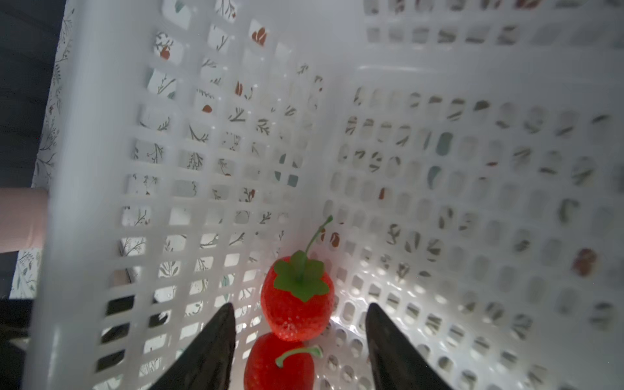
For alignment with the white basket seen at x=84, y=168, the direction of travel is left.
